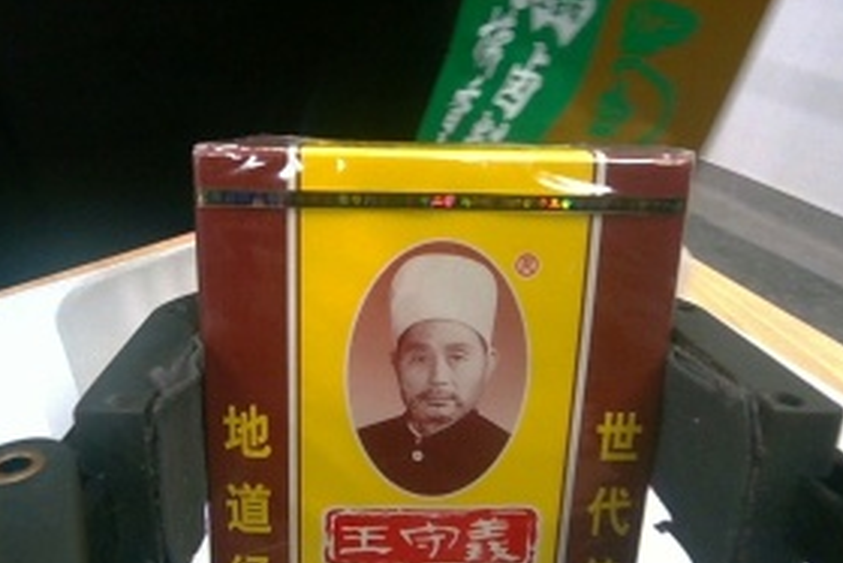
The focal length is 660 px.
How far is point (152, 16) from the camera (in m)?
1.093
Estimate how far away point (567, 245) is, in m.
0.080
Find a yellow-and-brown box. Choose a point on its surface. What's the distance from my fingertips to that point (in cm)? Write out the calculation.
Where the fingertips would meet: at (414, 335), depth ≈ 11.2 cm
Yellow-and-brown box: at (438, 278), depth ≈ 8.1 cm
Ahead = object depth − fingertip depth = 8.1 − 11.2 = -3.1 cm
Right of the fingertips ≈ 0.0 cm
Down from the fingertips ≈ -0.9 cm
Distance = √(ahead² + right² + down²) = √((-3.1)² + 0.0² + (-0.9)²) = 3.2 cm
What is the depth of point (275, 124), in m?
1.320
